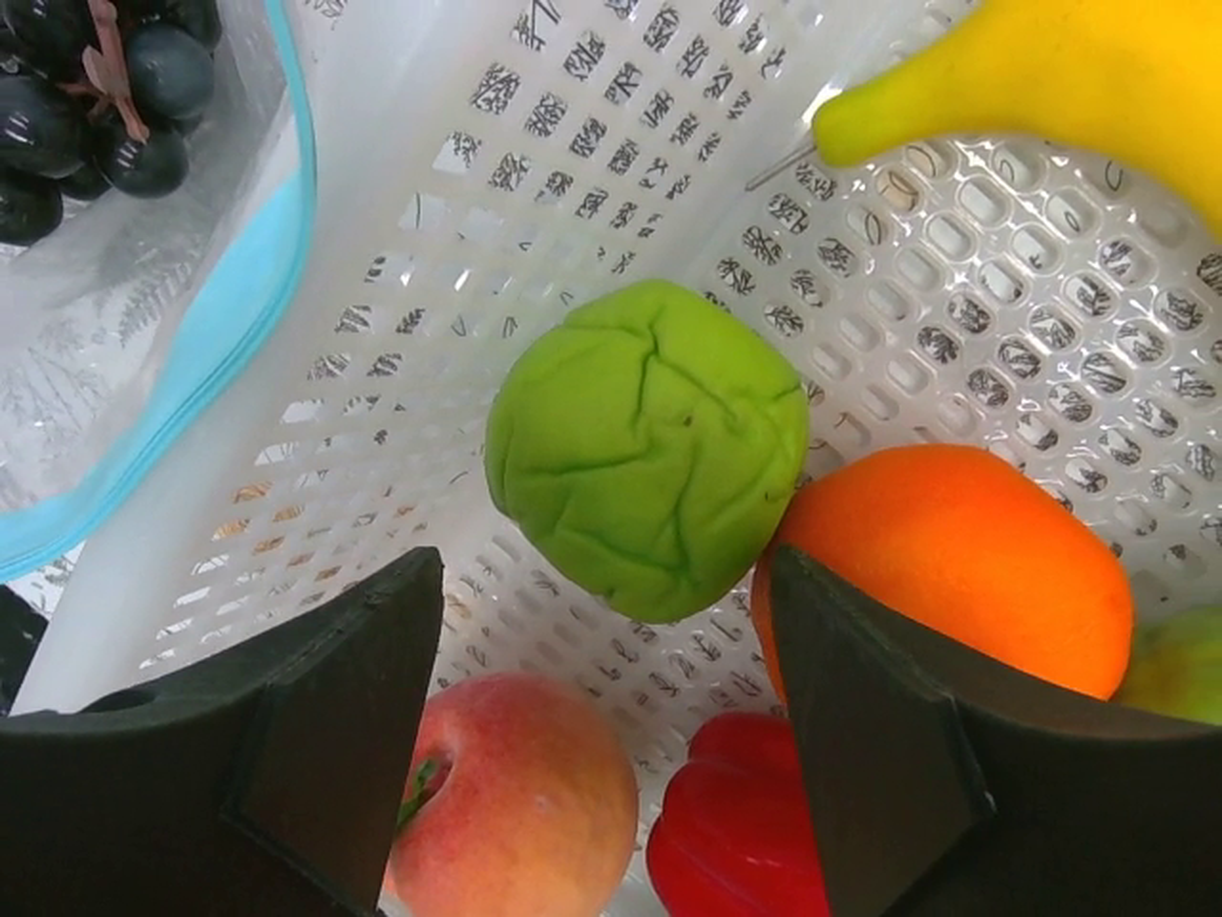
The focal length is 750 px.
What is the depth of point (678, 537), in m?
0.14
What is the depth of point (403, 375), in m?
0.14
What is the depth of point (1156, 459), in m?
0.17
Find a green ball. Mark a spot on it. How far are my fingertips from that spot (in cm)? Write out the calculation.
Where the fingertips would meet: at (604, 563), depth ≈ 14.9 cm
Green ball: at (648, 446), depth ≈ 13.7 cm
Forward = object depth − fingertip depth = 13.7 − 14.9 = -1.2 cm
Right of the fingertips ≈ 0.8 cm
Down from the fingertips ≈ -2.3 cm
Total distance = √(forward² + right² + down²) = √((-1.2)² + 0.8² + (-2.3)²) = 2.7 cm
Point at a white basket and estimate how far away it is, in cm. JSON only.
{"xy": [575, 155], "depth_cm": 13.0}
